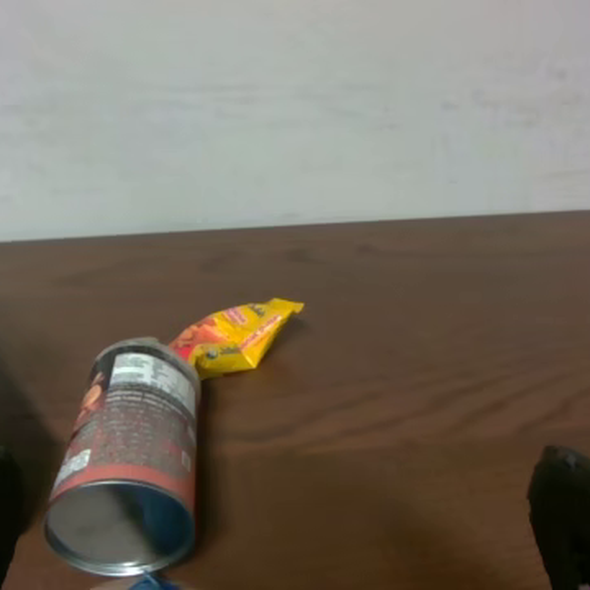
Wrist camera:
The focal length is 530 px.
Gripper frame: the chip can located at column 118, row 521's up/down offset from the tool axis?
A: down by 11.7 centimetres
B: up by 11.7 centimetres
A
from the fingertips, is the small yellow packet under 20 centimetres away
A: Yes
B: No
B
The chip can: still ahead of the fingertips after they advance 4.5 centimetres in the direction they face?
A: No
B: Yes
B
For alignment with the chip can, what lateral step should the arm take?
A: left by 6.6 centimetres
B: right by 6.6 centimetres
A
